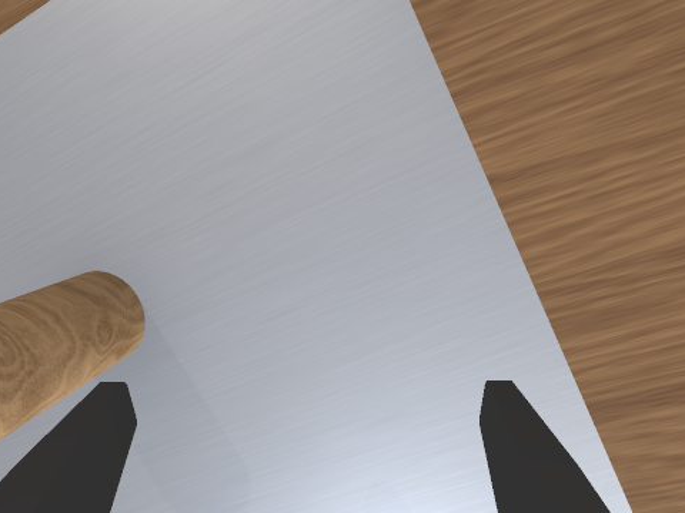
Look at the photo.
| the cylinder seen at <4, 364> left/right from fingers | left: 8.9 cm |
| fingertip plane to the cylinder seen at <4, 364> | 2.1 cm |
